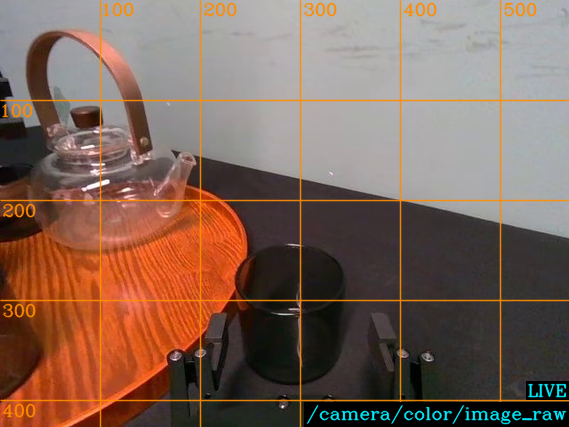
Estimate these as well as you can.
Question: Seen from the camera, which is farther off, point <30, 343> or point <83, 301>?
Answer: Point <83, 301>

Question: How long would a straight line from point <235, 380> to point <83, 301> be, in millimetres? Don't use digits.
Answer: One hundred fifty millimetres

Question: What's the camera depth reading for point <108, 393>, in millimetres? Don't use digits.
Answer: Two hundred eight millimetres

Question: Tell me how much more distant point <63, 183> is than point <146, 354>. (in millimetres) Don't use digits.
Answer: Eighty millimetres

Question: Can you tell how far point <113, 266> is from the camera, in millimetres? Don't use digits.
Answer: Three hundred nineteen millimetres

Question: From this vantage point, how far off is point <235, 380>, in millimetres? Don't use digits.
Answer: Two hundred nineteen millimetres

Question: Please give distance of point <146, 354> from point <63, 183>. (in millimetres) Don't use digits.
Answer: One hundred eighty-one millimetres

